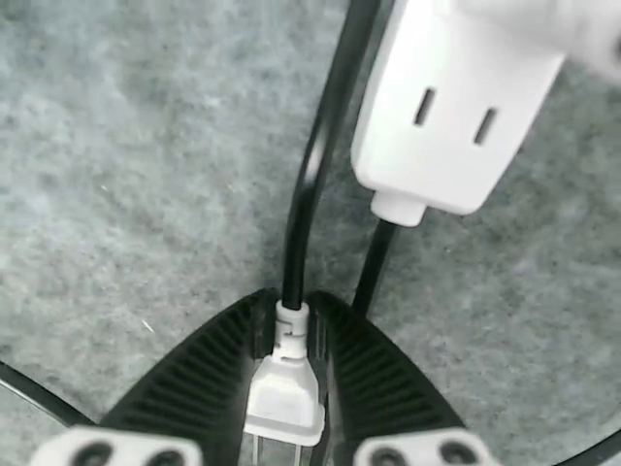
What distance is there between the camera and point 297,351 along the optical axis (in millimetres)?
115

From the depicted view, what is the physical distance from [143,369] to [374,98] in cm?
10.4

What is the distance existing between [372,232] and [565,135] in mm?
49

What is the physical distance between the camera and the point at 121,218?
4.38 inches

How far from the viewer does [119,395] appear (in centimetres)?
13.6

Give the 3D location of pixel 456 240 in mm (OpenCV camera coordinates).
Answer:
(35, 2, 112)

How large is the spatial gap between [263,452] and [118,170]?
9.8 centimetres

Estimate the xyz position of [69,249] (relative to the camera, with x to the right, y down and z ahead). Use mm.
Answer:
(-66, 4, 115)

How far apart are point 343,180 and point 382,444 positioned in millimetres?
58

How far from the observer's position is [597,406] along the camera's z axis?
0.134m

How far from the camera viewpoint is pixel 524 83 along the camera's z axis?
3.16 inches

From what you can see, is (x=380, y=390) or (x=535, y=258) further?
(x=535, y=258)

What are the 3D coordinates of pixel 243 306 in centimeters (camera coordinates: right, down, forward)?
(-1.9, 1.8, 11.0)

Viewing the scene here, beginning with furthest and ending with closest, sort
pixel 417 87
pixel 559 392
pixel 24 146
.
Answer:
pixel 559 392
pixel 24 146
pixel 417 87

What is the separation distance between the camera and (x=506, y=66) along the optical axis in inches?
3.10

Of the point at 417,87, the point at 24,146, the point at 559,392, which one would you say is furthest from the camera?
the point at 559,392

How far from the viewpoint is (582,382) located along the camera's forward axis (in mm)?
130

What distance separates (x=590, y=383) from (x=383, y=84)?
111mm

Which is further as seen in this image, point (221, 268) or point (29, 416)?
point (29, 416)

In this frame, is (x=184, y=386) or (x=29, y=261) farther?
(x=29, y=261)

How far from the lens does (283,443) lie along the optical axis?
139 mm

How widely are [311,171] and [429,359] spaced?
0.226 ft

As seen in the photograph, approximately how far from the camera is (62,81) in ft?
0.320
